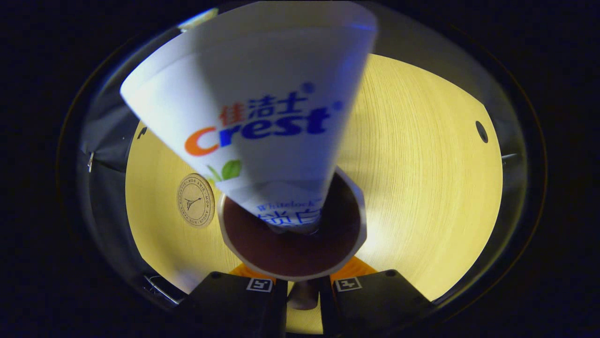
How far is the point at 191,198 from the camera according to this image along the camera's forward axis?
0.646 feet

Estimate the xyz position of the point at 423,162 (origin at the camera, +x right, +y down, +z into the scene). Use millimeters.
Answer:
(166, -17, 155)

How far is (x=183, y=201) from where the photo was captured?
20.0cm

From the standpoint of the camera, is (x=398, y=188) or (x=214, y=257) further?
(x=214, y=257)

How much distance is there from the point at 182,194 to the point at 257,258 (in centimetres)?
21.8

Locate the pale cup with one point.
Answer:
(293, 234)

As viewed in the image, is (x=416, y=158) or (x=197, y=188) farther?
(x=197, y=188)

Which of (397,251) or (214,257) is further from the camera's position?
(214,257)

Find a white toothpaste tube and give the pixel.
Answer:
(253,117)

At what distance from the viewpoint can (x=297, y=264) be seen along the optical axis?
0.272ft

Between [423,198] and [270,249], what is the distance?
0.648ft

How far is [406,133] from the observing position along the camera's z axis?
0.528ft

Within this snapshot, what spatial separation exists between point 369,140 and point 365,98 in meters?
0.071

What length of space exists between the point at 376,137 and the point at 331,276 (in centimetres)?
17.3

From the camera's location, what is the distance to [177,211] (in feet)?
0.660

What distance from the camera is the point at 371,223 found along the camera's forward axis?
16.1 centimetres

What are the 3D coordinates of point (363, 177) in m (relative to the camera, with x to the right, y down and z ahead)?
(0.074, 0.006, 0.166)

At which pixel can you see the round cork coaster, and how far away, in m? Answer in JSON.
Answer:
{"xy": [195, 200], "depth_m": 0.196}

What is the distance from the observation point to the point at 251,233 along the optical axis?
0.300 ft

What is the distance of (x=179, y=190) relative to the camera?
20.3cm
